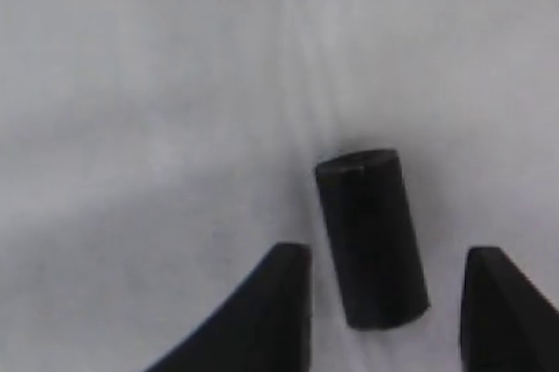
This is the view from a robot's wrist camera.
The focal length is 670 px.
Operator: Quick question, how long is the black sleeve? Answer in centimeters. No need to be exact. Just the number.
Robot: 3
